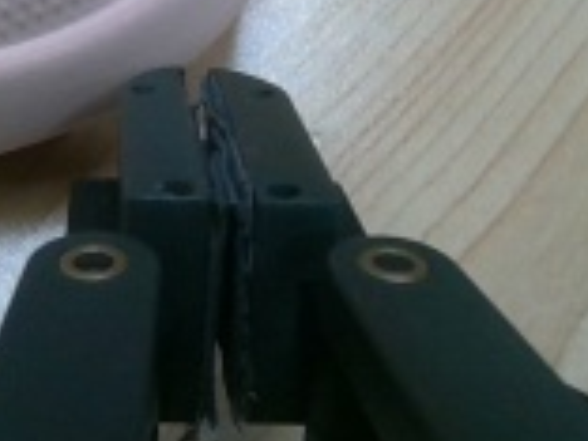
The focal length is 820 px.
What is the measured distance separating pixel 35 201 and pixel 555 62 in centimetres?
8.5

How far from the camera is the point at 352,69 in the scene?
0.130 m

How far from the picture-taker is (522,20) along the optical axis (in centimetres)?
14.0

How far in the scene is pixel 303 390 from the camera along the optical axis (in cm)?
7.4

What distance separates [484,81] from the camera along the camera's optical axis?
13.5cm

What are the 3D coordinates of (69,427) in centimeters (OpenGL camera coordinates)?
(-1.4, -1.3, -5.0)

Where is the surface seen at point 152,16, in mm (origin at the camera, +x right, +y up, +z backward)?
(-17, 24, -96)

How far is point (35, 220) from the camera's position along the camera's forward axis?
0.366 ft

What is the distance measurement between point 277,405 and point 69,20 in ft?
0.176

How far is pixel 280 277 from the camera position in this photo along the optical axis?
0.243 feet

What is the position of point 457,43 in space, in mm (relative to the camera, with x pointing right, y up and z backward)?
(26, 29, -136)

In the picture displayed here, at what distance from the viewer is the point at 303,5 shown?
133 mm

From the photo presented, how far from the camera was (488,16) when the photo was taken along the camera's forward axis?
0.139 meters

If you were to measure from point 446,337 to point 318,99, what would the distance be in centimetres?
7.2

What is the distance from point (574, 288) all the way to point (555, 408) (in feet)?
0.242

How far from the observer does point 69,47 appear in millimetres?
96
